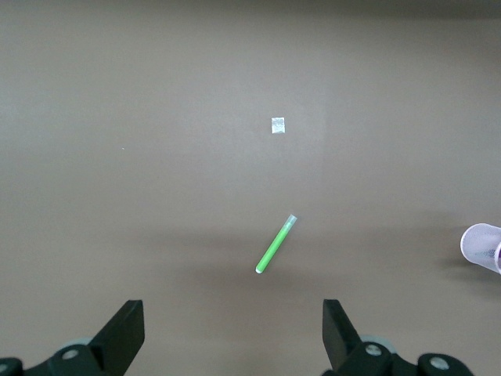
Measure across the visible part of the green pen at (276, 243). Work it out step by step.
Real span ~ 13.3 cm
Edge pixels: (257, 273), (294, 216)
Span in the image = sqrt((294 - 257)**2 + (273 - 216)**2) = 68 px
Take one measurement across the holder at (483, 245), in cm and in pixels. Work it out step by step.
Real span ~ 8.1 cm
Edge pixels: (480, 223), (480, 265)
Span in the image = 265 - 223 = 42 px
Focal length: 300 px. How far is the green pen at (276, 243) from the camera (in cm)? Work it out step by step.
Distance from the camera = focal length * real span / span in the image = 300 * 13.3 / 68 = 58.7 cm
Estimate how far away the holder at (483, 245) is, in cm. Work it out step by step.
Distance from the camera = focal length * real span / span in the image = 300 * 8.1 / 42 = 57.9 cm
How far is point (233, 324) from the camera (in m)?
0.61
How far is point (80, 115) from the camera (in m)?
0.58
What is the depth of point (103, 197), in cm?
59.5
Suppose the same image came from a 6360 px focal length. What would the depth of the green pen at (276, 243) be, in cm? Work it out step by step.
Distance from the camera = focal length * real span / span in the image = 6360 * 13.3 / 68 = 1243.9 cm
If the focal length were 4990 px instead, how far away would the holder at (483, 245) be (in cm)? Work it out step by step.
Distance from the camera = focal length * real span / span in the image = 4990 * 8.1 / 42 = 962.4 cm
